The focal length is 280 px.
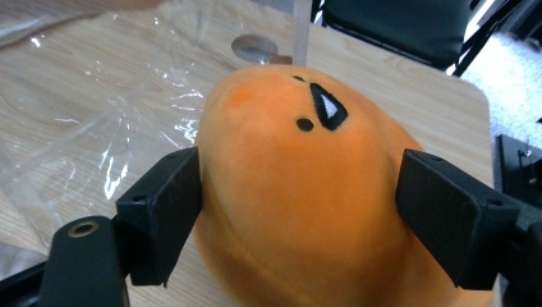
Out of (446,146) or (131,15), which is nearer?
(446,146)

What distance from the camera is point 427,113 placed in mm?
272

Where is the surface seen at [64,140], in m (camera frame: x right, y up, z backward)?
(-0.153, 0.010, -0.204)

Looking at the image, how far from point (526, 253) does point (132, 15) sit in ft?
1.184

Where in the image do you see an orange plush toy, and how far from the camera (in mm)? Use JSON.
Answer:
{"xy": [301, 192], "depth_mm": 89}

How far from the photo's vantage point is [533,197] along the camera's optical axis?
964mm

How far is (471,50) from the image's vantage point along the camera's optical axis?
0.671 m

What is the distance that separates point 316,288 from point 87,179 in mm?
177

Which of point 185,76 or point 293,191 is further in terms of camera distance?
point 185,76

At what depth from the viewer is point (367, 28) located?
683mm

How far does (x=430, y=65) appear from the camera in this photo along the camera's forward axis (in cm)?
67.2

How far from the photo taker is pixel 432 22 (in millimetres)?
718

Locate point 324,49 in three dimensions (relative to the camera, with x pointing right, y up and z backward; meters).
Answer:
(0.060, 0.116, -0.310)

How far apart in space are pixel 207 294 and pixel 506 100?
5.280 ft

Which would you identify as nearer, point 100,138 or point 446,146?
point 100,138

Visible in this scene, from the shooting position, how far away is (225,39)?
0.299 metres

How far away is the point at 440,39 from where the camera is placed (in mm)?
679

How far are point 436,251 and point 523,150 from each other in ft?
4.538
